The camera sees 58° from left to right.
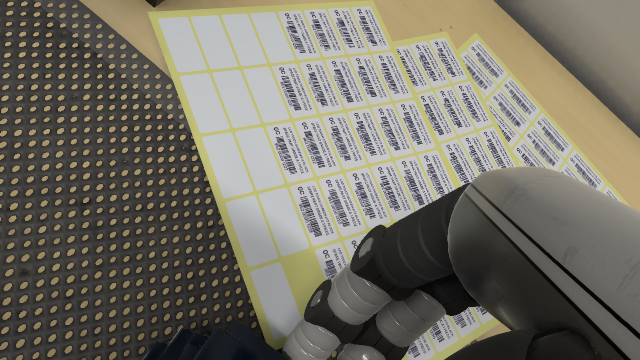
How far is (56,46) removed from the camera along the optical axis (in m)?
0.30

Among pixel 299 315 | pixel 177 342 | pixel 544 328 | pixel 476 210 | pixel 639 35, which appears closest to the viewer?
pixel 544 328

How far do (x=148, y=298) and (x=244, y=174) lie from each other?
0.277 ft

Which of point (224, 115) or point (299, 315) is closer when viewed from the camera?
point (299, 315)

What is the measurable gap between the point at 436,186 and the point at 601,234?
0.884 feet

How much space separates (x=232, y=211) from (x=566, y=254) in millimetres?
216

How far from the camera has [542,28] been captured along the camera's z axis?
0.50 meters

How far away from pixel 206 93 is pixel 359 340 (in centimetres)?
16.3

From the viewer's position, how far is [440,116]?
404 millimetres

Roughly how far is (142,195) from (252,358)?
0.351 feet

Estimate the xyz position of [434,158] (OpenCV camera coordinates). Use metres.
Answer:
(0.077, -0.014, 0.385)

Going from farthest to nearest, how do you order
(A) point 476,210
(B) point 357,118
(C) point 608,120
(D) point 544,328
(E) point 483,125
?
(C) point 608,120
(E) point 483,125
(B) point 357,118
(A) point 476,210
(D) point 544,328

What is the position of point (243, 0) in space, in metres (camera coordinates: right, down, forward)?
(-0.049, -0.114, 0.365)

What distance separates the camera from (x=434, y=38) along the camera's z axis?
1.420 ft

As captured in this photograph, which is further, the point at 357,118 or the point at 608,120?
the point at 608,120

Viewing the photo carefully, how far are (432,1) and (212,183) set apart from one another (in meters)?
0.25

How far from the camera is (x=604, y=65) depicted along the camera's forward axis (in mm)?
493

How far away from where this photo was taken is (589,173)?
454 millimetres

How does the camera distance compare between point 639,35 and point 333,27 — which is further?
point 639,35

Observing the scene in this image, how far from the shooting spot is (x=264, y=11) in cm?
36.9

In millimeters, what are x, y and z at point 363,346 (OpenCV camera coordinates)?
(19, 72, 249)

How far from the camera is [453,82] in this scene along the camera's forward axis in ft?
1.39

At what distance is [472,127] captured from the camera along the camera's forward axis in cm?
41.4
